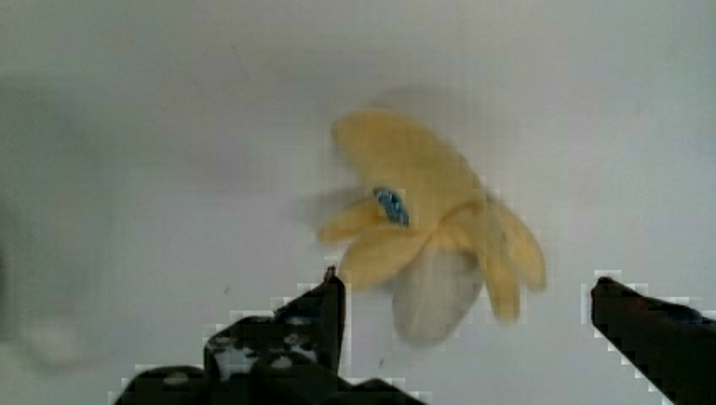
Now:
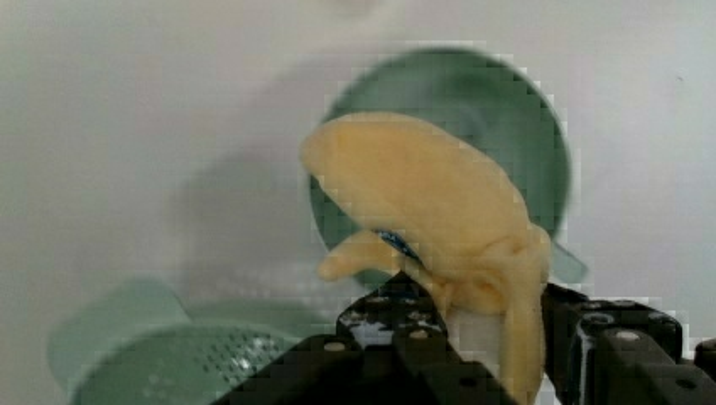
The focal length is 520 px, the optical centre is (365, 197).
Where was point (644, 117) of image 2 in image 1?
out of view
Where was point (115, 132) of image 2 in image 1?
out of view
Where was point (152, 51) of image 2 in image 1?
out of view
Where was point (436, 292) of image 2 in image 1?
moved
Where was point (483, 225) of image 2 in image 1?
moved
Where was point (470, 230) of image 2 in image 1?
moved
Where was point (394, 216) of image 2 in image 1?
moved
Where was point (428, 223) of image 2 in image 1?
moved
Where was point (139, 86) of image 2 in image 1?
out of view
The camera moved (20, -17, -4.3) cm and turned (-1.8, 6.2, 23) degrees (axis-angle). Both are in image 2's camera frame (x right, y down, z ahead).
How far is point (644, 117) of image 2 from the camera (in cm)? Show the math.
Same point in image 1: out of view, so can't triangulate
Estimated depth ≈ 31.4 cm
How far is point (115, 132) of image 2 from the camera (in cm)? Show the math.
Same point in image 1: out of view, so can't triangulate
Estimated depth ≈ 31.5 cm
